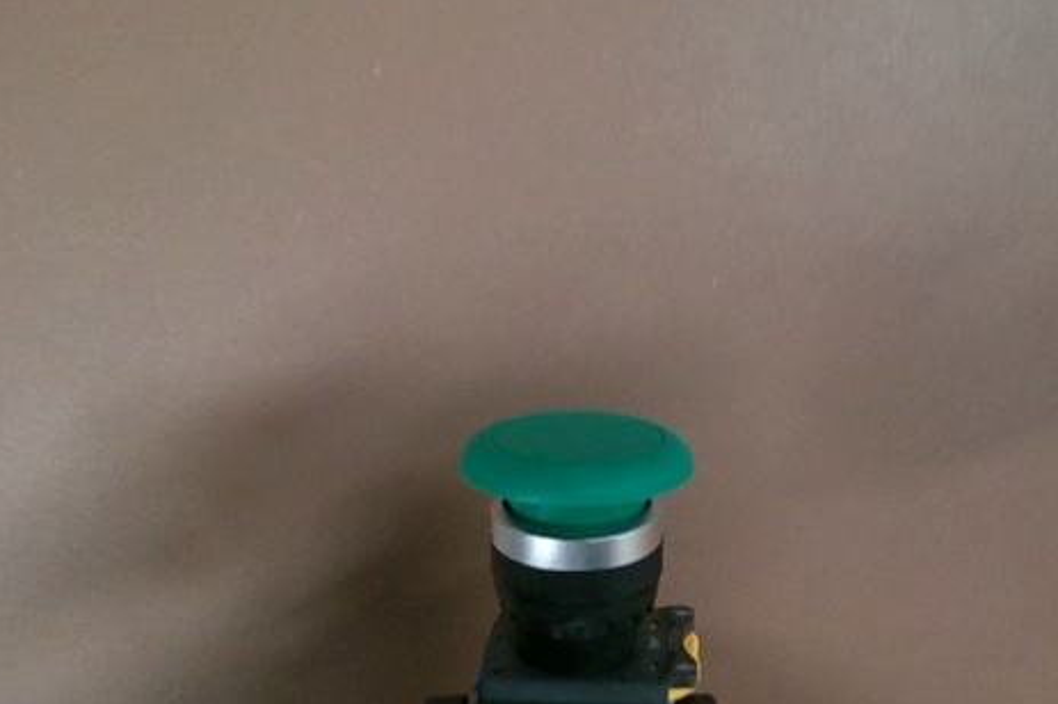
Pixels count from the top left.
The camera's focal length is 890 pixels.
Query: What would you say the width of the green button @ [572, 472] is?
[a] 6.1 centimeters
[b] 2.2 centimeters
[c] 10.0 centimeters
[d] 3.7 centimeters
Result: [d] 3.7 centimeters
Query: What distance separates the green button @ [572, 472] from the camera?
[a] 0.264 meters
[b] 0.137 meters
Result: [b] 0.137 meters
